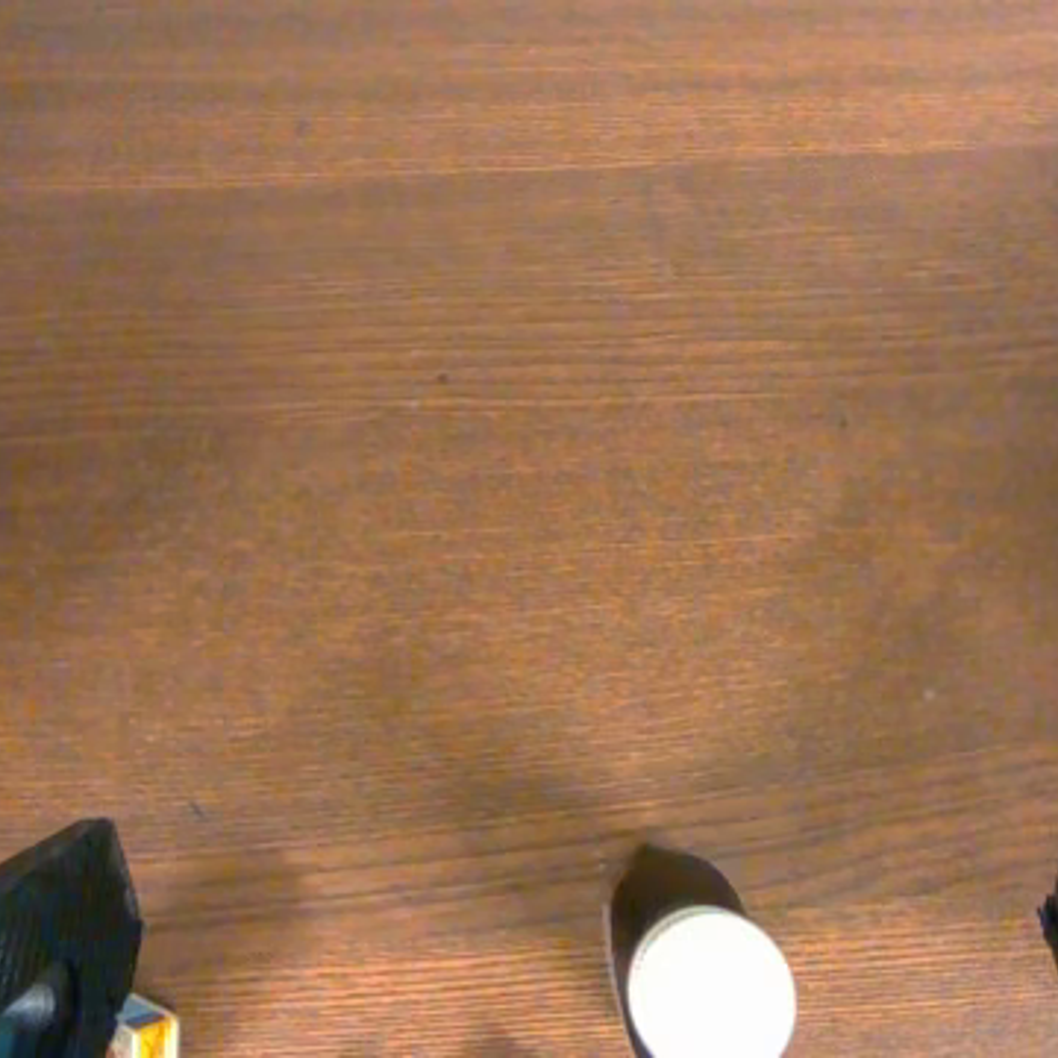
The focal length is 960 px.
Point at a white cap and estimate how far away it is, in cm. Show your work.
Pixel: (706, 980)
Endpoints: (630, 981), (792, 981)
Span in the image = 792 - 630 = 162 px
Actual span ~ 3.0 cm
Distance = focal length * actual span / span in the image = 960 * 3.0 / 162 = 17.8 cm
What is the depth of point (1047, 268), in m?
0.364
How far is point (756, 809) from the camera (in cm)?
29.4
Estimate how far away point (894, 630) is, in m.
0.314
